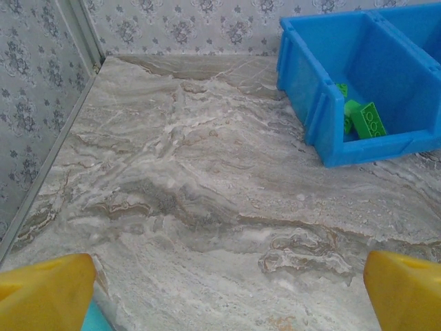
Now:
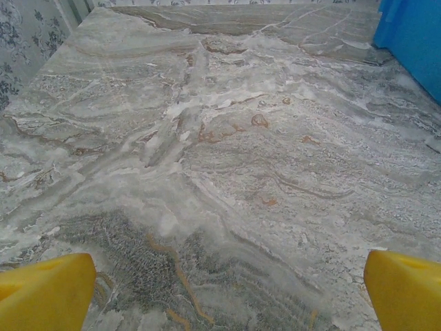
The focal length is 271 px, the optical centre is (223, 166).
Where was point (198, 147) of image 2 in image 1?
[182, 147]
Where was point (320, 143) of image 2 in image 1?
[242, 144]
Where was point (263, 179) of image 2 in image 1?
[214, 162]
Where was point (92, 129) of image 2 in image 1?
[125, 140]
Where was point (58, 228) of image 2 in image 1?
[119, 187]
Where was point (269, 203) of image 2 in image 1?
[216, 172]
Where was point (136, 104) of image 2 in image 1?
[146, 125]
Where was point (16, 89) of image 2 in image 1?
[62, 114]
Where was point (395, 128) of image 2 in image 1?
[279, 135]
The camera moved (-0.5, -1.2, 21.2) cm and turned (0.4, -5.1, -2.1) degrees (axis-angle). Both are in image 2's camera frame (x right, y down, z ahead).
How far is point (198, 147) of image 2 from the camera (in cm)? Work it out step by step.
Same point in image 1: (182, 147)
Lens distortion: small
Without the rotation = (182, 147) rotated by (-0.4, 5.1, 2.1) degrees = (207, 148)
Disparity in x = 207 − 198 = 9 px, too small to triangulate
Estimated depth ≈ 20.6 cm
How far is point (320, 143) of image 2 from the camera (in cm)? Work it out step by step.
Same point in image 1: (242, 144)
Lens distortion: small
Without the rotation = (242, 144) rotated by (-0.4, 5.1, 2.1) degrees = (267, 147)
Disparity in x = 267 − 320 = -53 px
Pixels from centre = 267 − 223 = 44 px
Depth = (focal length × move right − pixels from centre × move ahead) / disparity = (271 × (-0.5) − 44 × 21.2) / (-53) = (-135.5 − 932.8) / (-53) = -1068.3 / (-53) = 20.2 cm
